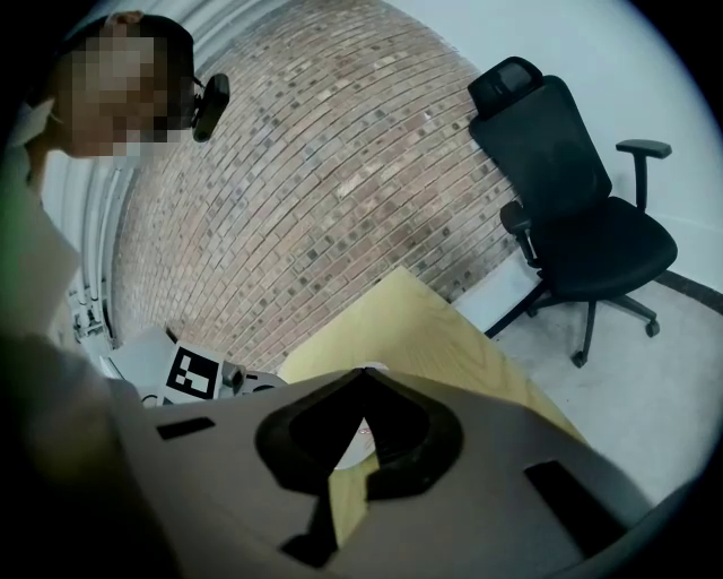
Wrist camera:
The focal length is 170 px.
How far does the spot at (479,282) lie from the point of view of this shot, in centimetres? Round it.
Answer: 78
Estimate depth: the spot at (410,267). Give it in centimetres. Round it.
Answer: 76
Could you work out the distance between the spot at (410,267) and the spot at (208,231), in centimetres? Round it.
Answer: 106
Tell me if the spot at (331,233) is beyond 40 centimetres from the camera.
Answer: Yes
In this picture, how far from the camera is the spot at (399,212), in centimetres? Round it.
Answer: 69
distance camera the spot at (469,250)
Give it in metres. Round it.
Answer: 0.73
